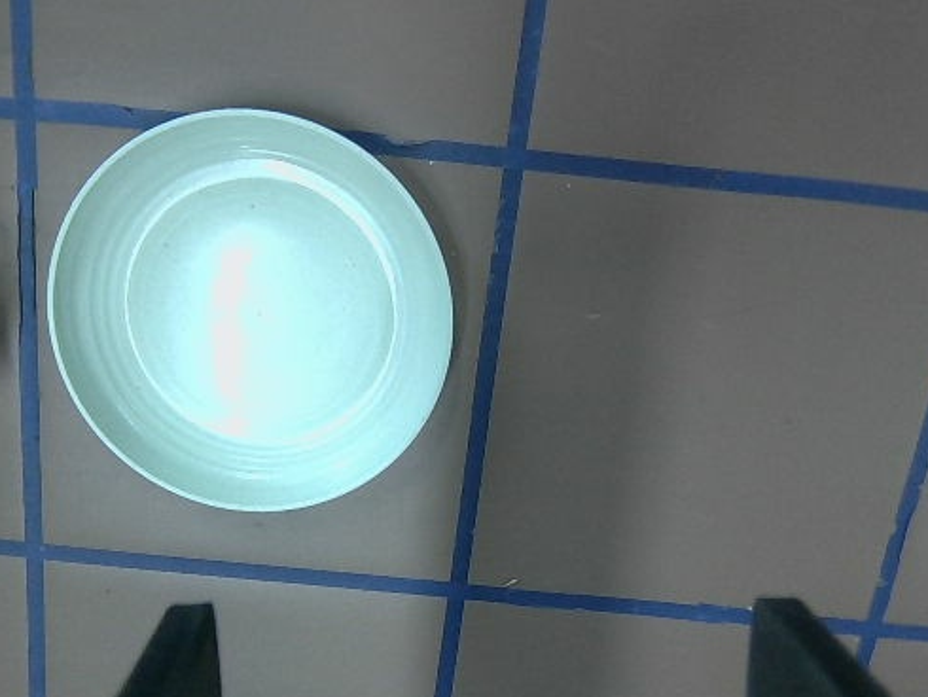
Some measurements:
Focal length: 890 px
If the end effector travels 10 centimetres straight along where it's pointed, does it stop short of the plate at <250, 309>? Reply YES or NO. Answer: YES
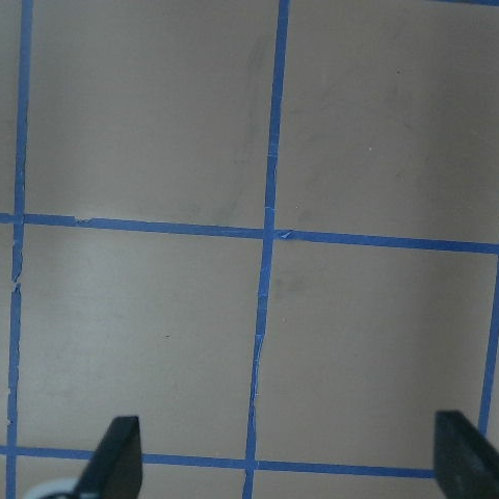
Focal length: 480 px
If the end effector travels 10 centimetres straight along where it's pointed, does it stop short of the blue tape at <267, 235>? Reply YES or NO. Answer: YES
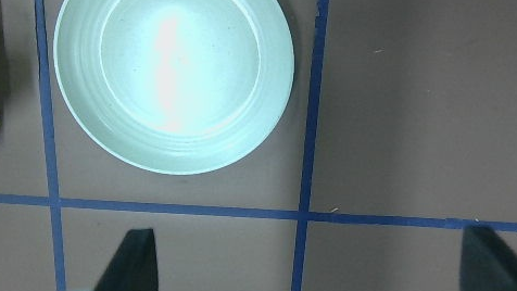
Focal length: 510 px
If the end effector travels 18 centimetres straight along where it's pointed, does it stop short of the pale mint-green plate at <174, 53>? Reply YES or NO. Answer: YES
